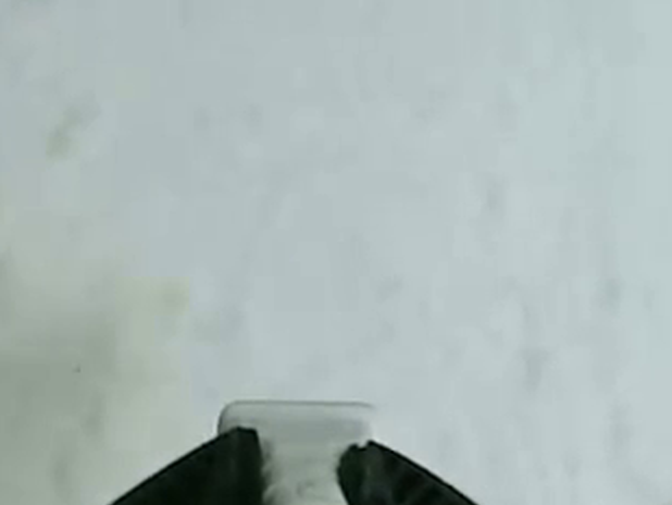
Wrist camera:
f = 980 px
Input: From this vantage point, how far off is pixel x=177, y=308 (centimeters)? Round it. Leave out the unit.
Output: 23
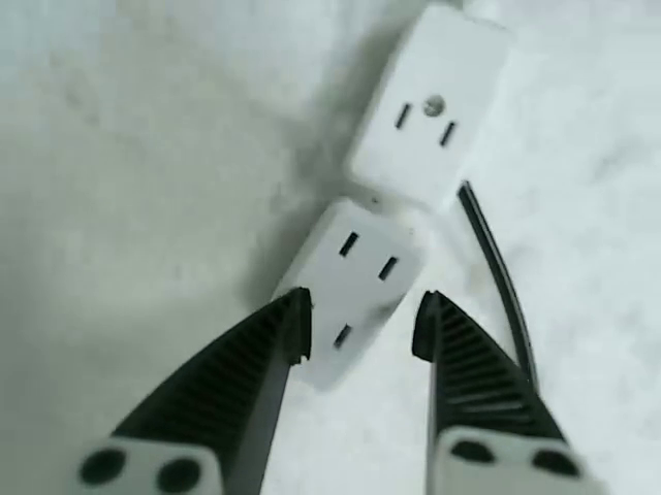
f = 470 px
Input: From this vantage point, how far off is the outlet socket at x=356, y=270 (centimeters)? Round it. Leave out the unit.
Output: 14
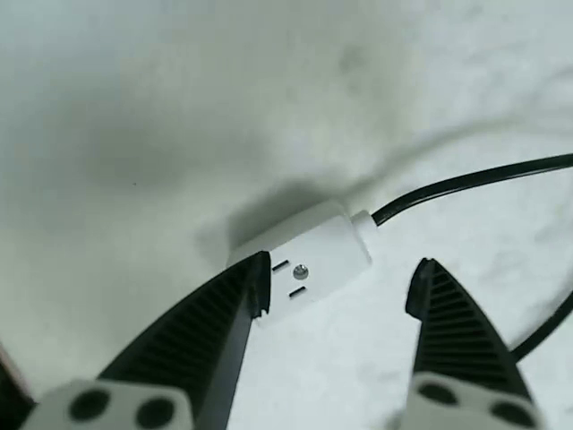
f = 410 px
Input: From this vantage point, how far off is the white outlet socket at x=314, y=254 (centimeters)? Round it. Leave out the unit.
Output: 16
